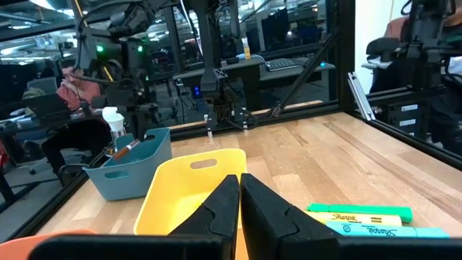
Input: Which side edge, left or right, would the teal bin at [123, 178] leave the frame through if it took the longest horizontal path out? Return JSON.
Output: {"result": "right"}
Input: Would the yellow marker at [385, 220] appear on the left or right if this photo were shown mirrored? Return JSON.
Output: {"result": "left"}
